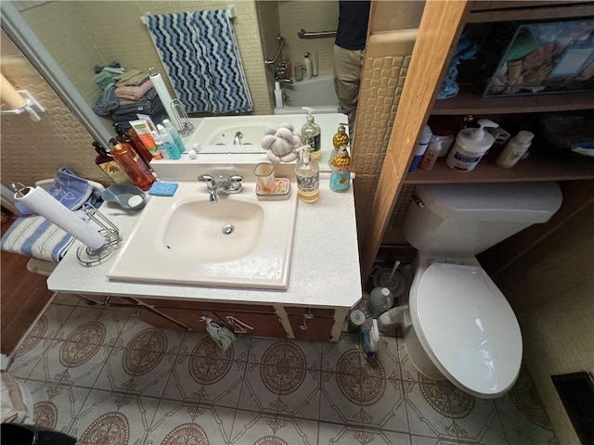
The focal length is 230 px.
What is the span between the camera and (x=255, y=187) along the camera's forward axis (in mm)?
902

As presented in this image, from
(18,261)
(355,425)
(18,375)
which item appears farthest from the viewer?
(18,261)

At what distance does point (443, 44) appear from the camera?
44 centimetres

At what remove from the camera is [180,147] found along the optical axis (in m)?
0.90

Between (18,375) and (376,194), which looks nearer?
(376,194)

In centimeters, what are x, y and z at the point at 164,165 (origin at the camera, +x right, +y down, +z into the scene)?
(-52, -22, 91)

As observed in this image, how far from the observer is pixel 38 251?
2.87 feet

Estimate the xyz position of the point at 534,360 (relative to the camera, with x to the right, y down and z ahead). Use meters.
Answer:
(1.10, 0.64, 1.08)

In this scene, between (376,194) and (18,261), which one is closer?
(376,194)

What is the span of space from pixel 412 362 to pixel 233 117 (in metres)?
1.40

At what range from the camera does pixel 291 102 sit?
0.86 m

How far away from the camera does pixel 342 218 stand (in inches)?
31.8

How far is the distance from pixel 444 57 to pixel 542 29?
0.24 m

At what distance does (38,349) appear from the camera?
1308mm

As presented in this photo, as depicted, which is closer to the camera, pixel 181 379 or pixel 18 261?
pixel 181 379

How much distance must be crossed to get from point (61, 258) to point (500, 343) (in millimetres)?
1616

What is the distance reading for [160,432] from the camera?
41.3 inches

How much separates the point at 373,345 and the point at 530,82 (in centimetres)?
107

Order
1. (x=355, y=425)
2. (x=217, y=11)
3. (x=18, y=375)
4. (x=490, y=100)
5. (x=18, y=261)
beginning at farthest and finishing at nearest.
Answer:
(x=18, y=261)
(x=18, y=375)
(x=355, y=425)
(x=217, y=11)
(x=490, y=100)

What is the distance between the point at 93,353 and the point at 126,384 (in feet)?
0.96

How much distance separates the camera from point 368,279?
4.39 ft

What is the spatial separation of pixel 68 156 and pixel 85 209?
10.2 inches

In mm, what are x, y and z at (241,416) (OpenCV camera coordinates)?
(-253, 892, 1067)
